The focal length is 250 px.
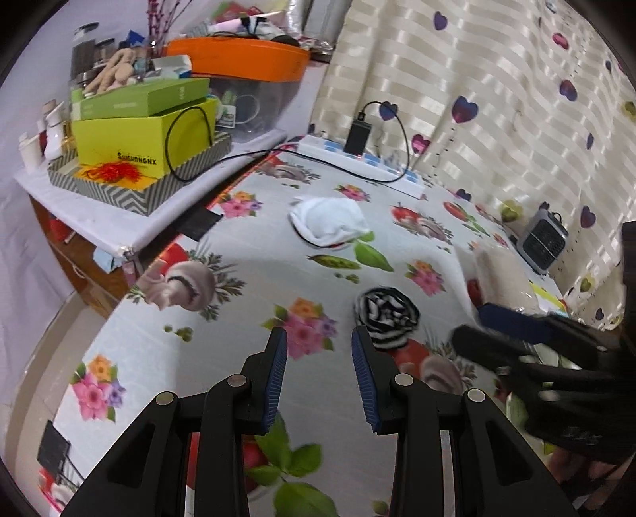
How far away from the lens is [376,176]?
1.381 ft

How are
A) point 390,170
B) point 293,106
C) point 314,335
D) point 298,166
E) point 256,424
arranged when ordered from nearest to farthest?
point 256,424
point 314,335
point 298,166
point 390,170
point 293,106

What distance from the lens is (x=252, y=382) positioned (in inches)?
3.07

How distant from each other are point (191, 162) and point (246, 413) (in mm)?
324

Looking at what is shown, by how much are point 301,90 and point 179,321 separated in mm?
559

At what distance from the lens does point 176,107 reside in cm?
25.3

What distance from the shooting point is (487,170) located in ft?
1.465

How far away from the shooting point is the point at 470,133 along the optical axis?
0.398 metres

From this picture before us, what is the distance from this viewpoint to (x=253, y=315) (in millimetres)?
191

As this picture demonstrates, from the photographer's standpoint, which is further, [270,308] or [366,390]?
[270,308]

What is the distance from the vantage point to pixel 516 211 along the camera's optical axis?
48.8 cm

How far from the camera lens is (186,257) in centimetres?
21.1

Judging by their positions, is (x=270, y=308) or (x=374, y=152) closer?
(x=270, y=308)

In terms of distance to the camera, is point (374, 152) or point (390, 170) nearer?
point (390, 170)

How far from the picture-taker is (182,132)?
26.9cm

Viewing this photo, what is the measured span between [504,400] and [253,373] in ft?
0.884

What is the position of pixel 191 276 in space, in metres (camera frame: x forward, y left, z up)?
(0.198, 0.112, -0.006)

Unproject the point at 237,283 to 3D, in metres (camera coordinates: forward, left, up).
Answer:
(0.207, 0.070, -0.012)

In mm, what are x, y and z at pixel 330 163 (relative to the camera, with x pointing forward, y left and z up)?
(425, -25, 199)

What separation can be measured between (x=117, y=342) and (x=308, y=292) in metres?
0.174

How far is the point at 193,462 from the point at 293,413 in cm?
7.9

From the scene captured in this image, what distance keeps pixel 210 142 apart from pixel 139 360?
0.364 metres

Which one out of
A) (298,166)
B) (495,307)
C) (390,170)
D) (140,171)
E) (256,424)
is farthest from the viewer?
(390,170)
